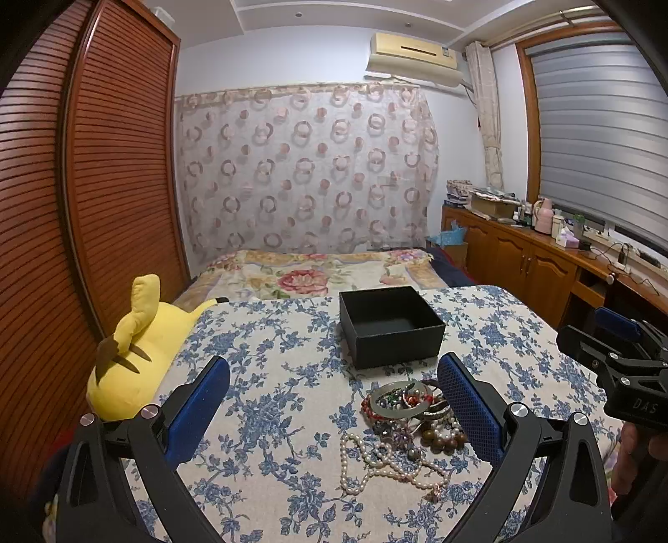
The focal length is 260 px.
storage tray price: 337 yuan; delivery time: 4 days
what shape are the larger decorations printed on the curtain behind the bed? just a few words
rings or circles
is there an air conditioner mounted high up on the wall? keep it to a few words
yes, there is
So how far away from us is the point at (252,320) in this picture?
In camera coordinates, the point at (252,320) has a depth of 45.1cm.
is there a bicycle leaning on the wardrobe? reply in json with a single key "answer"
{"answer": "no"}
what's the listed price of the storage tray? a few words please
337 yuan
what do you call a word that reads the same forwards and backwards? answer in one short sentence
it's called a palindrome.
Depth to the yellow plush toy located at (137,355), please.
The yellow plush toy located at (137,355) has a depth from the camera of 45.4cm.
